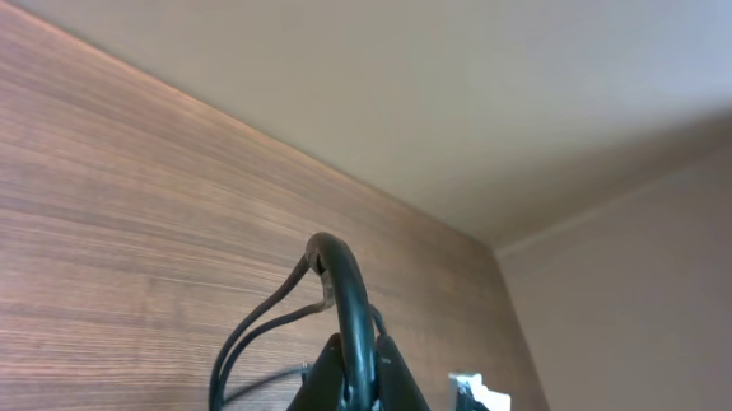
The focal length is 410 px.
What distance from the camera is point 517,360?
967mm

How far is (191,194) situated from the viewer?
498 mm

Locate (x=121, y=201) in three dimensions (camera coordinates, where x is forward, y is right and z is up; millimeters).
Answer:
(425, -254, 4)

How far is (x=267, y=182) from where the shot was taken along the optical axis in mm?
610

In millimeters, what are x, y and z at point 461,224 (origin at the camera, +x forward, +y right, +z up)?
(1031, 237, -48)

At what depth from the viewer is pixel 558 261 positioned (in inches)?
42.12

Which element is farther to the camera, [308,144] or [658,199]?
[658,199]

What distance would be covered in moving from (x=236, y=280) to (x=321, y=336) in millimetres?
140

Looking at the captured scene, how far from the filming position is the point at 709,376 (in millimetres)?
813

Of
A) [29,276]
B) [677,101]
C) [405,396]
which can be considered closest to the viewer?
[405,396]

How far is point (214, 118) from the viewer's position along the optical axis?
588 millimetres

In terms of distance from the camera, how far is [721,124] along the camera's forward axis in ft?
2.75

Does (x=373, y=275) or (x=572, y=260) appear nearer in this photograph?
(x=373, y=275)

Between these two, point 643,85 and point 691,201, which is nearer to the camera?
point 643,85

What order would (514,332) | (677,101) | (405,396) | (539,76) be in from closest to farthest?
1. (405,396)
2. (539,76)
3. (677,101)
4. (514,332)

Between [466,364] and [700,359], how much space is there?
1.599 feet

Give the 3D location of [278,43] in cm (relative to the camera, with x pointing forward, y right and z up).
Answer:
(53.5, -11.4, 21.0)

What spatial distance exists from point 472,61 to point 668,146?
569 mm

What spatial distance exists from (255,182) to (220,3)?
9.12 inches

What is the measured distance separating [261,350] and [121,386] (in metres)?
0.15

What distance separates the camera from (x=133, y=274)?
1.311 ft

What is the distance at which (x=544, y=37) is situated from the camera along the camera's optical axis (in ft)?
1.94

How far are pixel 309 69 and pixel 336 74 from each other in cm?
3.9
